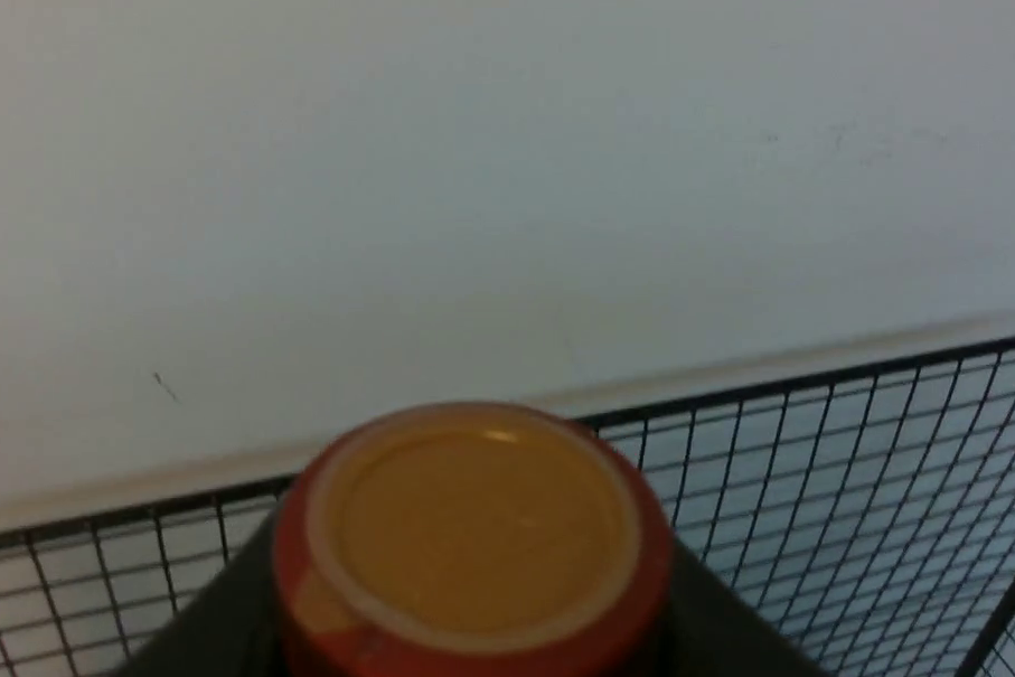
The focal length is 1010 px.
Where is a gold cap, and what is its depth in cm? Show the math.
Pixel: (472, 527)
Edge pixels: (273, 553), (672, 553)
Span in pixels = 672 − 273 = 399 px
Real span ≈ 3.4 cm
Distance from the camera = focal length × real span ÷ span in pixels = 1010 × 3.4 ÷ 399 = 8.6 cm
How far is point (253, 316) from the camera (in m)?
0.26
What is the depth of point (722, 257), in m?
0.30
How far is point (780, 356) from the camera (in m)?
0.34
